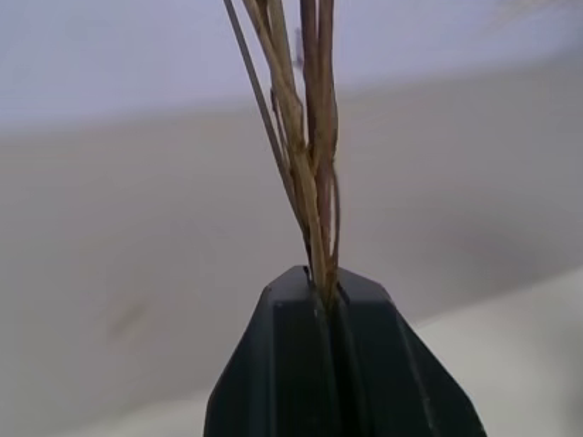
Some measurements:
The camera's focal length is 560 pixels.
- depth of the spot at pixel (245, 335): 0.074 m
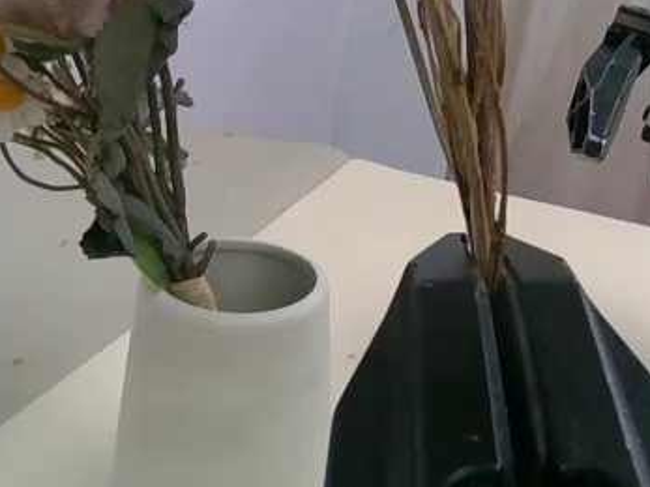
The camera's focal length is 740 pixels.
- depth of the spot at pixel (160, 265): 0.225 m
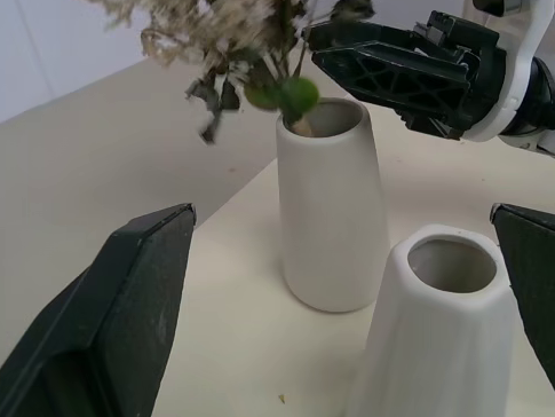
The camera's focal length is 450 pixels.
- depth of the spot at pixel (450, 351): 0.170 m
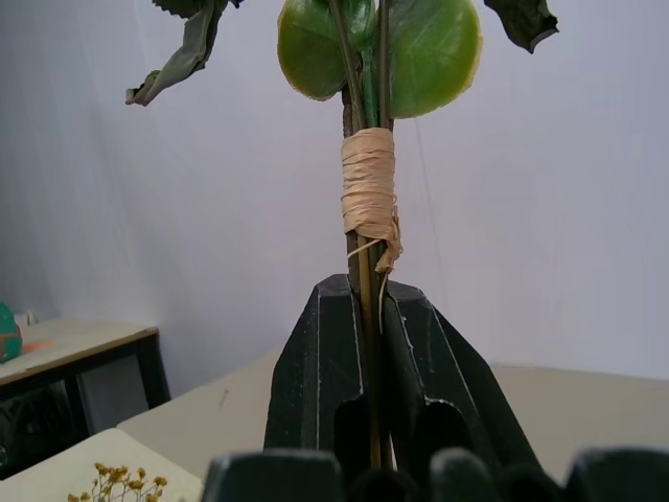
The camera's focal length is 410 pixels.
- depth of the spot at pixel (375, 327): 0.078 m
